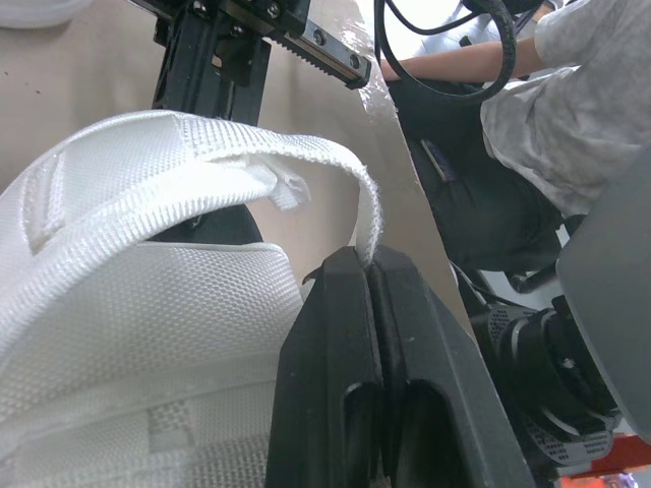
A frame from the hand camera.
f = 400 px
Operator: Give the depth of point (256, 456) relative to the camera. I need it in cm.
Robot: 7.6cm
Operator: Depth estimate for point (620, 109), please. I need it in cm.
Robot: 68.6cm
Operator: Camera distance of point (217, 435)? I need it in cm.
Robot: 7.7cm
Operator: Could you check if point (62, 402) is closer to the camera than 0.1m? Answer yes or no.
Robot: Yes
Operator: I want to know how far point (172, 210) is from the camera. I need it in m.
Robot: 0.068m
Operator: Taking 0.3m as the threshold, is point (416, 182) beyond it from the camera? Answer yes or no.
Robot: No
